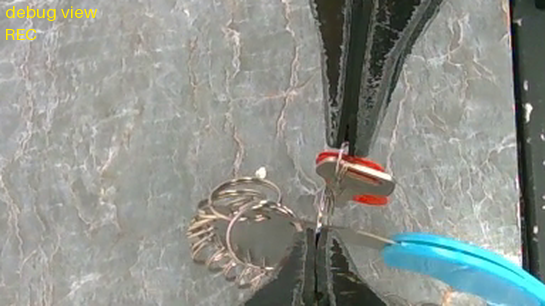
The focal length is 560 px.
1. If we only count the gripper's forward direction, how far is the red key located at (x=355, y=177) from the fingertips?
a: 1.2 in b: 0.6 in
b
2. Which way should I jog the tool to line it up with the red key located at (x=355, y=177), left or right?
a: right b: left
a
